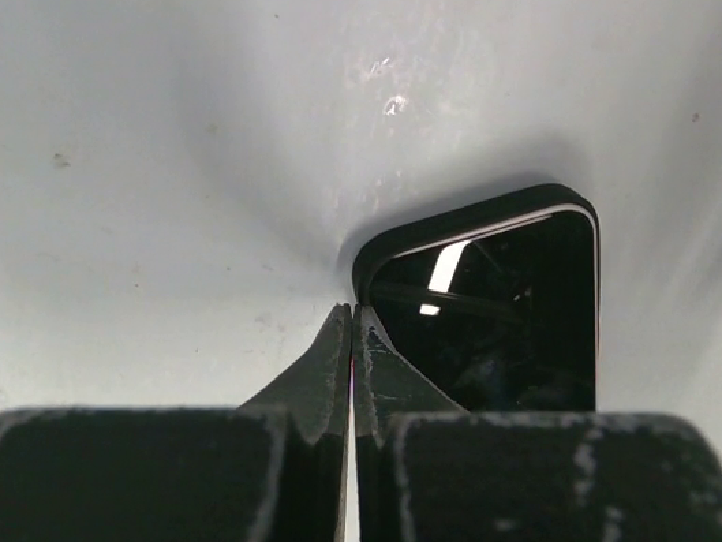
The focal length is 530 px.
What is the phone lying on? A pale grey surface
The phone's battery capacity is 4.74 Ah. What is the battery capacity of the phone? The phone's battery capacity is 4.74 Ah.
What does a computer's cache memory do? It keeps frequently used data close at hand so the processor can get to it quickly.
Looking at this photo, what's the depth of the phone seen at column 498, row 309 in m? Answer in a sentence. The photo places the phone seen at column 498, row 309 at a depth of 0.157 metres.
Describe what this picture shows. A dark gripper is positioned over a smooth, pale grey surface, with its fingertips at the edge of a black phone that has light reflecting off its screen.
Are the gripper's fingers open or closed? The gripper is closed or very nearly closed, with its fingertips together.
